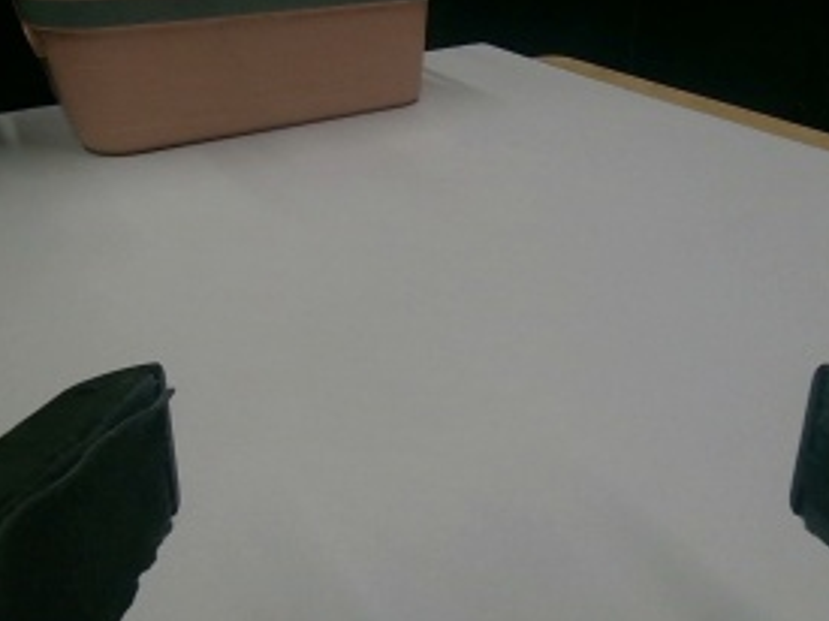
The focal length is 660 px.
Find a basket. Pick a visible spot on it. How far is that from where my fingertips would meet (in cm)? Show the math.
Where the fingertips would meet: pixel (478, 382), depth ≈ 11.2 cm
Basket: pixel (245, 55), depth ≈ 41.1 cm
Forward = object depth − fingertip depth = 41.1 − 11.2 = 29.9 cm
Right of the fingertips ≈ -12.3 cm
Down from the fingertips ≈ -18.8 cm
Straight-line distance = √(forward² + right² + down²) = √(29.9² + (-12.3)² + (-18.8)²) = 37.4 cm
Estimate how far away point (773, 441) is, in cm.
20.1
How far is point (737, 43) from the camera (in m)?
1.40
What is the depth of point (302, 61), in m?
0.43
